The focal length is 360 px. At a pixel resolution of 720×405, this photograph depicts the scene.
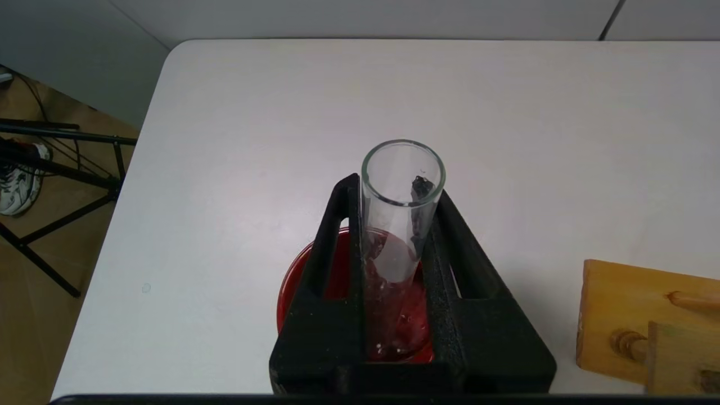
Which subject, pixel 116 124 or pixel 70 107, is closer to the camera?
pixel 116 124

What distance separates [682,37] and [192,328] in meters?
0.41

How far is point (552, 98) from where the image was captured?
25.9cm

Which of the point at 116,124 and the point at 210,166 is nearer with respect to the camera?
the point at 210,166

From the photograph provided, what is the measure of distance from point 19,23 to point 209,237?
1.241ft

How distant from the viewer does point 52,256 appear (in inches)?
56.26

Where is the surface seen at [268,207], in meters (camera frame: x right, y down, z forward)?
(-0.073, 0.006, 0.302)

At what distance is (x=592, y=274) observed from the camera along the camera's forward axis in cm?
21.9

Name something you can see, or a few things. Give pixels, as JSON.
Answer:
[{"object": "empty clear test tube", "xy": [394, 224]}]

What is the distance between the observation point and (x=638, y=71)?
247 mm

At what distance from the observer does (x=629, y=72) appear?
249 millimetres

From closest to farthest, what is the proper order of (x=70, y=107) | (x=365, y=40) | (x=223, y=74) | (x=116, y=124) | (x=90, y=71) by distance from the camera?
(x=365, y=40) → (x=223, y=74) → (x=90, y=71) → (x=116, y=124) → (x=70, y=107)

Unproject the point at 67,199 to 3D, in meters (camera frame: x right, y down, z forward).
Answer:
(-1.190, 0.001, 1.480)

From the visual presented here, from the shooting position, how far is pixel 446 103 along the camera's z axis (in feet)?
0.92

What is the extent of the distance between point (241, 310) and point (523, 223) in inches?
8.68

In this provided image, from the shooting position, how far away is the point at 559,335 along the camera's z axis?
0.22 metres

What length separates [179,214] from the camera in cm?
32.5

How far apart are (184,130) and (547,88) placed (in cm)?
31.6
